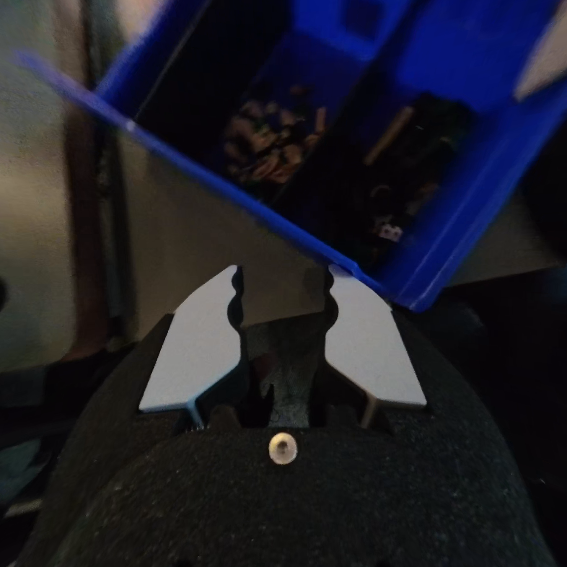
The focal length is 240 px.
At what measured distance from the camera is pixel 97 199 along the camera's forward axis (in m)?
0.225

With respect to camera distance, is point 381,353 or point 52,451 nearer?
point 381,353

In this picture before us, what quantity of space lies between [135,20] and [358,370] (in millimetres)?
418

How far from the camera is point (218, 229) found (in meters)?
0.226

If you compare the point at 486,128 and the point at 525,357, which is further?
the point at 525,357

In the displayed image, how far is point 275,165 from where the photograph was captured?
8.67 inches

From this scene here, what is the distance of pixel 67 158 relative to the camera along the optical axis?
206 millimetres

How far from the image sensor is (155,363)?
73 mm

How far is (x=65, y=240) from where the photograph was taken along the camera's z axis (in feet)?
0.637

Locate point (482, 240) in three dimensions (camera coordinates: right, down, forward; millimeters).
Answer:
(171, -37, 205)

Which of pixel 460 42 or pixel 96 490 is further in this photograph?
pixel 460 42

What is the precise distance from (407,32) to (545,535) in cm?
48.7

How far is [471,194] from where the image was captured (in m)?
0.132

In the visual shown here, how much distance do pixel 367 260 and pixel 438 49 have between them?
0.549ft

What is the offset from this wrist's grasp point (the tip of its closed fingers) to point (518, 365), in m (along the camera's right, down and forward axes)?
(0.242, 0.093, 0.102)

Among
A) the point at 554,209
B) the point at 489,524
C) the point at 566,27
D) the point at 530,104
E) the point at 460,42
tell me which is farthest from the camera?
the point at 554,209

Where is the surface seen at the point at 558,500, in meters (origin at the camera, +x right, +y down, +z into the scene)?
(0.272, 0.215, 0.235)

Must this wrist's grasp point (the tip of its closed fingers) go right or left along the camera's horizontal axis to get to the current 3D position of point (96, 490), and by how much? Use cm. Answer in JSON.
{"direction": "left", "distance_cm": 3.7}

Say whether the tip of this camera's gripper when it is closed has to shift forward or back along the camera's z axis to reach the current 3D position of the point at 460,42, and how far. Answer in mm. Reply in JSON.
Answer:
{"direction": "forward", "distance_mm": 28}

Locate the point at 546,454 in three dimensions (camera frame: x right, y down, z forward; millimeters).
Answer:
(261, 170, 236)

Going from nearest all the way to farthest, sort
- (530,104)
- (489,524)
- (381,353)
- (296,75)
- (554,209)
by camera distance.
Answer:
(489,524), (381,353), (530,104), (554,209), (296,75)

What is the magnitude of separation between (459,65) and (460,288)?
20.4 centimetres

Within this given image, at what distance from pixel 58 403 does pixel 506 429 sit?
0.595 meters

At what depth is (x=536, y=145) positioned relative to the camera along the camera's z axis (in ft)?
0.371

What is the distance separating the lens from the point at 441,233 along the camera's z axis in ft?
0.432

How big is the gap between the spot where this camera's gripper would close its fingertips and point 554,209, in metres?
0.231
